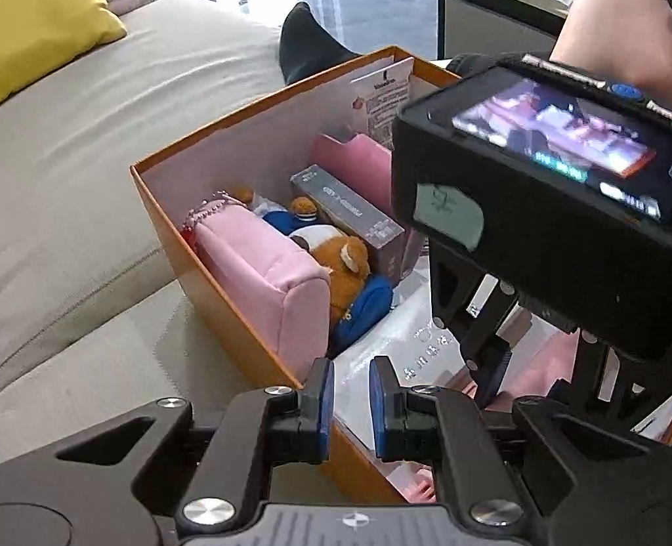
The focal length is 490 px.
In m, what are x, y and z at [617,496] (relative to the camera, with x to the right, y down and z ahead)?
(0.040, 0.033, 0.057)

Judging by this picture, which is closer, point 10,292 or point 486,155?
point 486,155

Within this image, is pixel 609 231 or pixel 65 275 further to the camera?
pixel 65 275

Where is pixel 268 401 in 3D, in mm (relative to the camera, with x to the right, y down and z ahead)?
(-14, 27, 100)

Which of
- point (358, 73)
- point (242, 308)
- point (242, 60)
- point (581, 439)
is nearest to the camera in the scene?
point (581, 439)

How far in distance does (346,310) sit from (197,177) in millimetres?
126

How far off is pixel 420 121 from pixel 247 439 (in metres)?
0.085

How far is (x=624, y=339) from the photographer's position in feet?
0.331

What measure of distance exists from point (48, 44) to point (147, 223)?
477 millimetres

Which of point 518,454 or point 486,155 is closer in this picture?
point 518,454

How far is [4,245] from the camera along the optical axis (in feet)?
1.362

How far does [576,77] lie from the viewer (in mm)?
137

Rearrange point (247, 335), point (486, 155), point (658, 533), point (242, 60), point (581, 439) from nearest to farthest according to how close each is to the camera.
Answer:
point (658, 533), point (581, 439), point (486, 155), point (247, 335), point (242, 60)

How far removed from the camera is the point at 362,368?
0.902ft

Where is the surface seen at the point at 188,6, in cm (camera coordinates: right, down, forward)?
(-27.5, -48.6, 78.2)

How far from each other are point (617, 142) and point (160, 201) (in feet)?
0.845

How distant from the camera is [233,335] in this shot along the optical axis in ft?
0.818

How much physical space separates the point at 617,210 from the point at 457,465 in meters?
0.062

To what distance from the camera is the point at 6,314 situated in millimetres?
363

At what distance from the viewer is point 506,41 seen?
0.784 meters

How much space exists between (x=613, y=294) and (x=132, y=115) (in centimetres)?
54.7

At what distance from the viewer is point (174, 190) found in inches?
11.58

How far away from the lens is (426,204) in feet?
0.417
